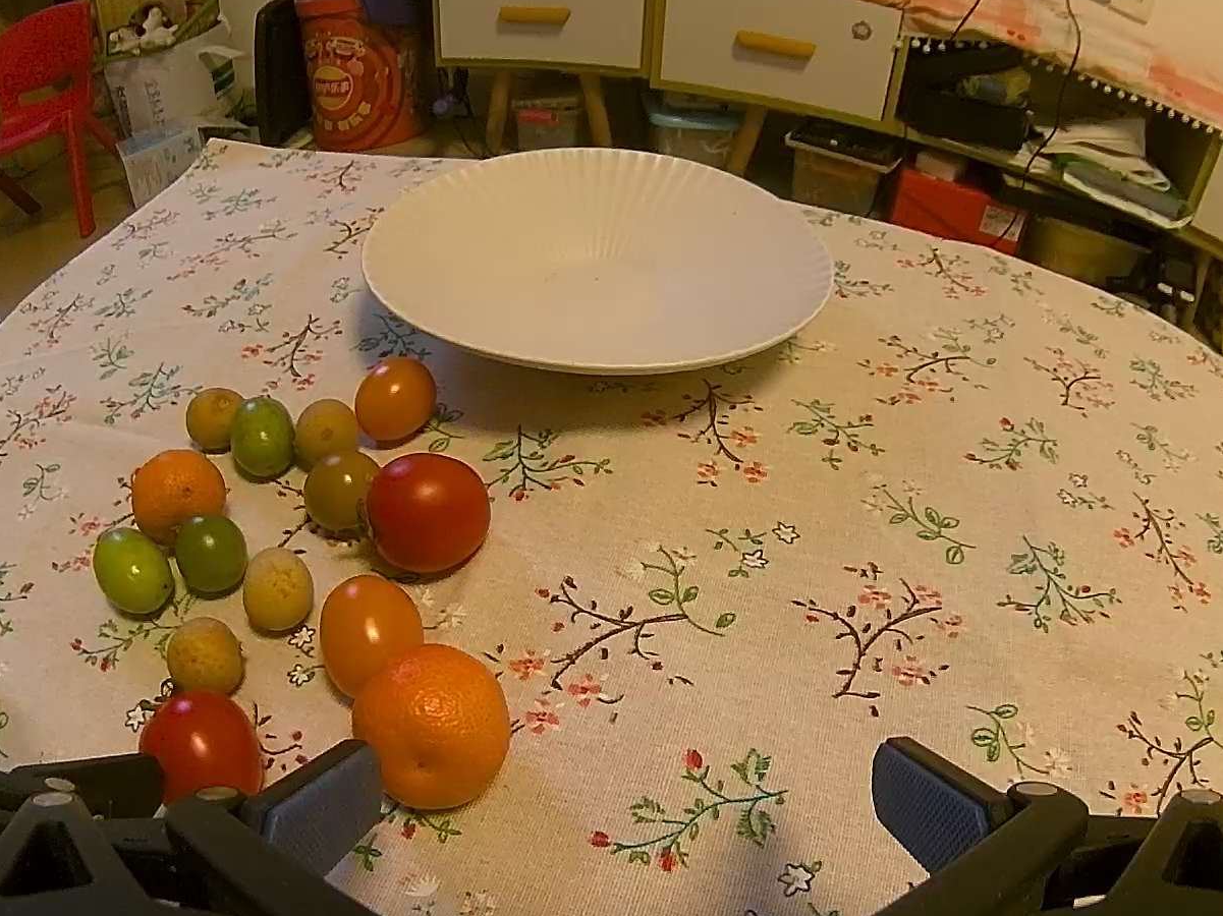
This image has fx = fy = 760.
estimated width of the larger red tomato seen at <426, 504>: 1.5 inches
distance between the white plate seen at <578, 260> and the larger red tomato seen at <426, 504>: 7.7 inches
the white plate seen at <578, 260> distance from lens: 14.2 inches
